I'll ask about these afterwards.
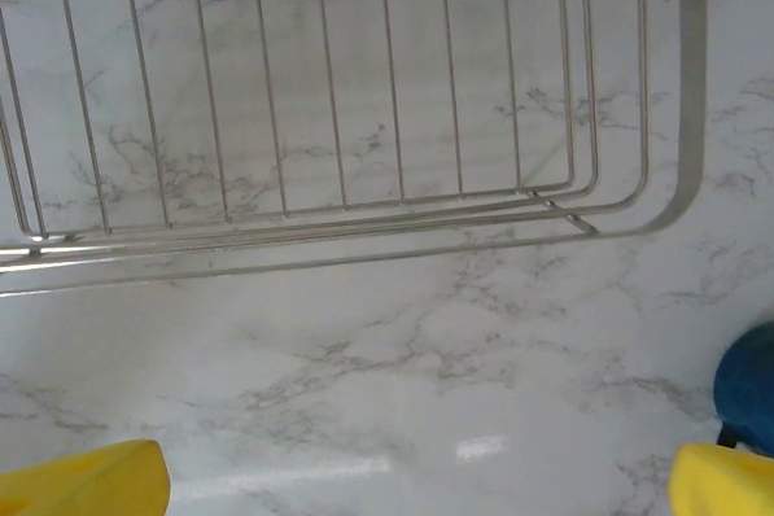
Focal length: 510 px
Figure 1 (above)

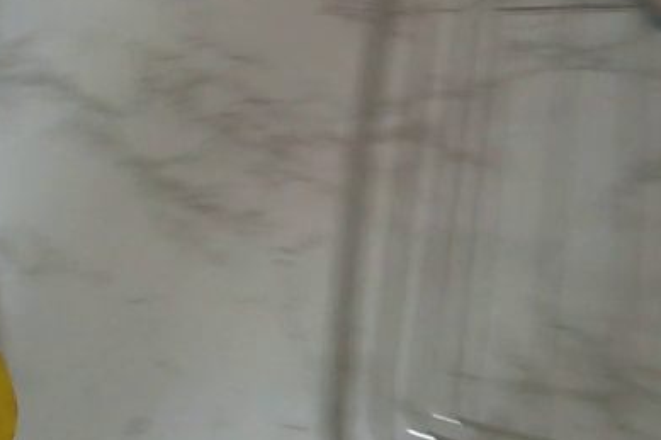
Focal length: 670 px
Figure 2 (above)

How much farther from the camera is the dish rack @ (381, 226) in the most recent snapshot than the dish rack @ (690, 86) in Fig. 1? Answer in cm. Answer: 17.7 cm
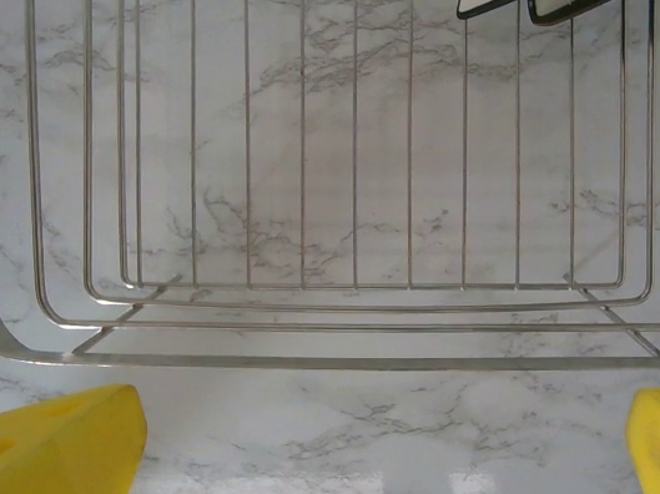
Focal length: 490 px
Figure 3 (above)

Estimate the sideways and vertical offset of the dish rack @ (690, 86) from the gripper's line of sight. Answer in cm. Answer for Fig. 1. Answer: 9.6 cm right; 5.7 cm up
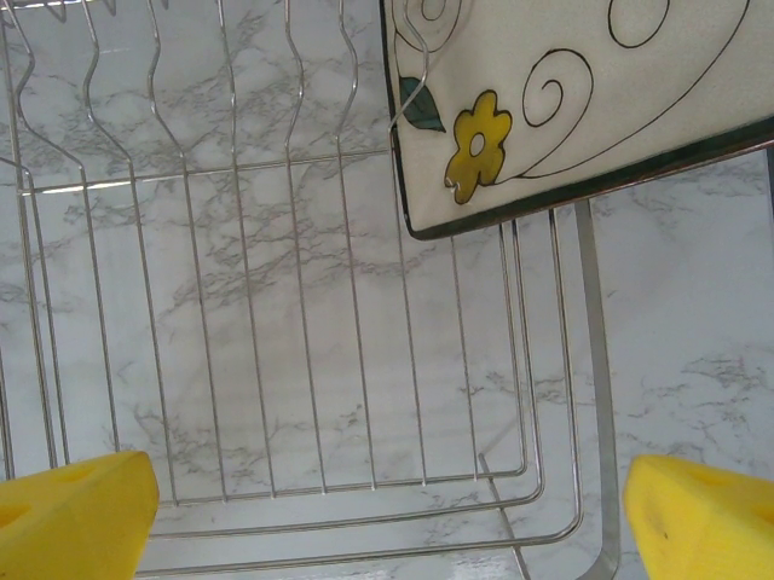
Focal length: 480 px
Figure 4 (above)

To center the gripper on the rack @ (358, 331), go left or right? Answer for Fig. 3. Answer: left
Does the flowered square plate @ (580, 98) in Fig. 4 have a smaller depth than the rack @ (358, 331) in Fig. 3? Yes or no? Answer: yes
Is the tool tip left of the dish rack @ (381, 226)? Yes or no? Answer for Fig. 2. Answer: yes
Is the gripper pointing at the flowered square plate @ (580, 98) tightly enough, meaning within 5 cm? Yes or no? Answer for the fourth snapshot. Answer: no
